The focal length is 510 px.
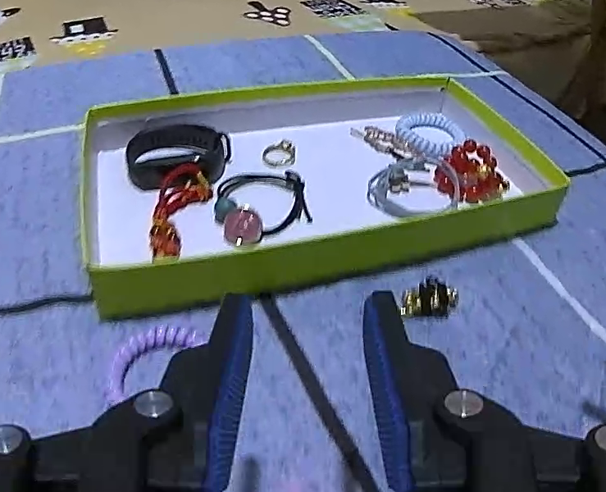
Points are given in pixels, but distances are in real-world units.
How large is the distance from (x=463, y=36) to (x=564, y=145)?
439 mm

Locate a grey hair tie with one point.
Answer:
(398, 182)

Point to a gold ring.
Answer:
(279, 151)

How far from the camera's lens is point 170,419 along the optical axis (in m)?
0.079

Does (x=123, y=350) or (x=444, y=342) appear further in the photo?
(x=444, y=342)

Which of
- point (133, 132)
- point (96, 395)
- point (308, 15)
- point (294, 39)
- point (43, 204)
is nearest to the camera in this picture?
point (96, 395)

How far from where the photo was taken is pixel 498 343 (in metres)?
0.234

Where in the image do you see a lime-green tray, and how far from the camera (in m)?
(330, 248), 0.236 m

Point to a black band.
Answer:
(175,151)

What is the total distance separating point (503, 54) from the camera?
2.407 ft

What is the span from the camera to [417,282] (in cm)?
26.0

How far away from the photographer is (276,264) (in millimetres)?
231

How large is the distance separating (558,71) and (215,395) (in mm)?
928

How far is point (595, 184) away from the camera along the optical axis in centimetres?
34.2

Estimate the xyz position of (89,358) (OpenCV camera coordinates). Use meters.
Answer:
(-0.094, 0.052, 0.207)

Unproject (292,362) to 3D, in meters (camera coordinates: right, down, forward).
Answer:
(-0.005, 0.051, 0.219)

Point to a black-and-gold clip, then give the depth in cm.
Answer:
[430,298], 24.1 cm

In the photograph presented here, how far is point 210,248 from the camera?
0.263 metres

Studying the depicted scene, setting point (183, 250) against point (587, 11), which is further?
point (587, 11)

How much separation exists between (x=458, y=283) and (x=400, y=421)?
0.193m

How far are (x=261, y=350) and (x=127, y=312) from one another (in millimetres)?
64

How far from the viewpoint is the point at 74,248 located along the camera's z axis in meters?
0.254

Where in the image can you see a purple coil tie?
[148, 347]
